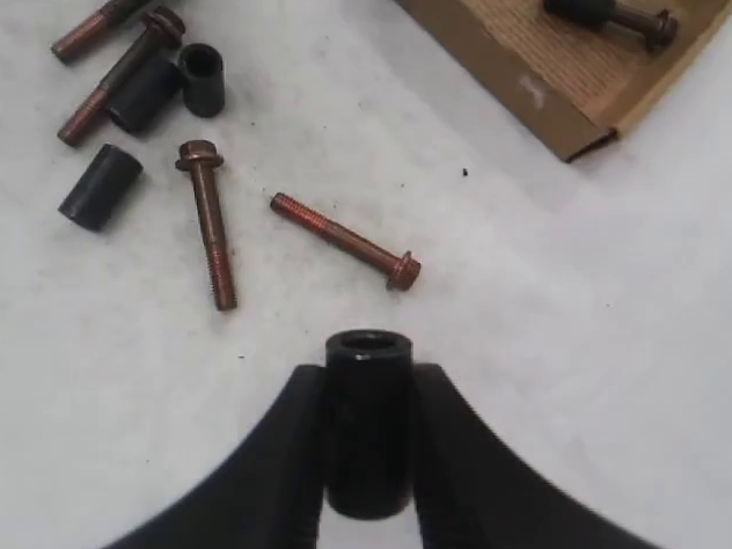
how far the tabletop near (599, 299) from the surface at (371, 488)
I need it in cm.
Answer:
21.8 centimeters
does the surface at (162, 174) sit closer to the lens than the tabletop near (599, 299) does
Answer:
yes
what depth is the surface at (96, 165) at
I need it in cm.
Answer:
23.0 centimeters
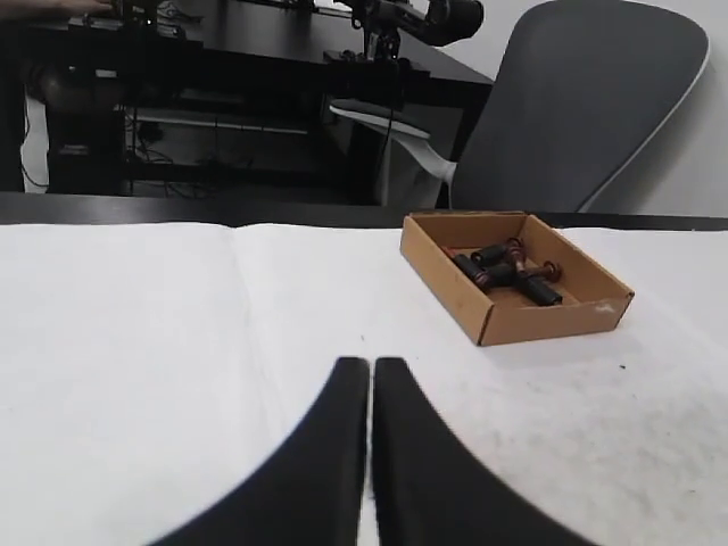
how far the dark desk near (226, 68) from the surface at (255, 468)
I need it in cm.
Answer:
104.7 centimeters
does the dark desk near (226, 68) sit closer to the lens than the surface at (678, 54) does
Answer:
no
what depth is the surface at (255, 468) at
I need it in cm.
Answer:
29.7 centimeters
